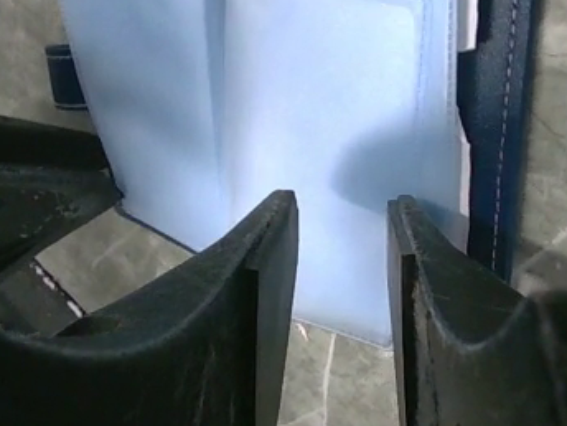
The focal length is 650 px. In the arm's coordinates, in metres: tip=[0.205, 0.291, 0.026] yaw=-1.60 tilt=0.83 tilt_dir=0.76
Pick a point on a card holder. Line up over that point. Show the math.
Card holder: at (495, 73)
Going straight down, the gripper lands at: (369, 191)
Gap right in the picture ≈ 0.027 m
Gap up in the picture ≈ 0.032 m
Picture right, in the arm's axes = (cos(yaw), sin(yaw)) = (cos(-1.60), sin(-1.60)) = (-0.029, -1.000)
Picture up, in the arm's axes = (-sin(yaw), cos(yaw)) = (1.000, -0.029)
Move = gap right · picture right + gap up · picture up = 0.027 · (-0.029, -1.000) + 0.032 · (1.000, -0.029) = (0.031, -0.028) m
New position = tip + move = (0.205, 0.291) + (0.031, -0.028) = (0.236, 0.263) m
Length of the move = √(0.031² + (-0.028)²) = 0.042 m
Lined up before the move (within 0.02 m)? 0.042 ≥ 0.02, so no
